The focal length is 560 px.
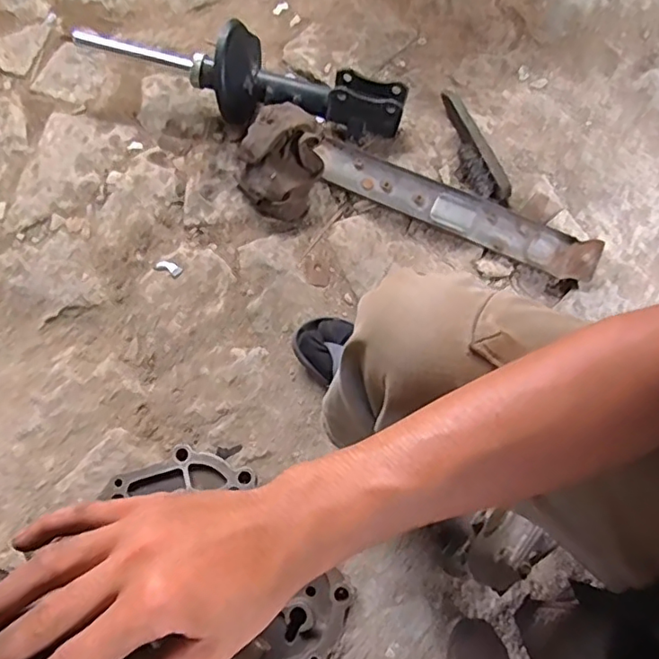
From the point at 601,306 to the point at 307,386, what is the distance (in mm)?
472

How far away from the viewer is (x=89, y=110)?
1.085 m

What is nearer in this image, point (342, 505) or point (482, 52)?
point (342, 505)

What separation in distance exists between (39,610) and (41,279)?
31.83 inches

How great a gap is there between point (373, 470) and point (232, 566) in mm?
82

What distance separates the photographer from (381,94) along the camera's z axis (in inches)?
39.05

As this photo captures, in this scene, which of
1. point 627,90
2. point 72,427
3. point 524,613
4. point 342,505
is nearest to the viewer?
point 342,505

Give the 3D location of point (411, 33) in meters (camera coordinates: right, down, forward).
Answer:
(0.158, -0.576, 1.151)

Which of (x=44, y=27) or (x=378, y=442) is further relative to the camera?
(x=44, y=27)

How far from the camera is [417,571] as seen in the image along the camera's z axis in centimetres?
74.7

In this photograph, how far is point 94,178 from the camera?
3.310 ft

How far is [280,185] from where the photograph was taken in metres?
0.915

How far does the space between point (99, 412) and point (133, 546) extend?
0.675 m

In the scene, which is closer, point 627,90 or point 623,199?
point 623,199

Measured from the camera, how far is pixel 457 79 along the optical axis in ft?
3.678

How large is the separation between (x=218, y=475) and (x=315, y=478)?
31.1 cm

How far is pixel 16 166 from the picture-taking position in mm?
1031

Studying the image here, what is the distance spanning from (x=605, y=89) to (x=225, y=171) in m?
0.720

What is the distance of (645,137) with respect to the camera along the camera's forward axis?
1058 mm

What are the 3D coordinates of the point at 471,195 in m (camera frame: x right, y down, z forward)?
(0.235, -0.222, 0.967)

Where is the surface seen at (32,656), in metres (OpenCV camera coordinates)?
(-0.122, 0.134, 0.217)

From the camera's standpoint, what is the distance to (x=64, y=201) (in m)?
0.982

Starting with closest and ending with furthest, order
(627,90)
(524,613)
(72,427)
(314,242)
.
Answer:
(524,613) < (72,427) < (314,242) < (627,90)
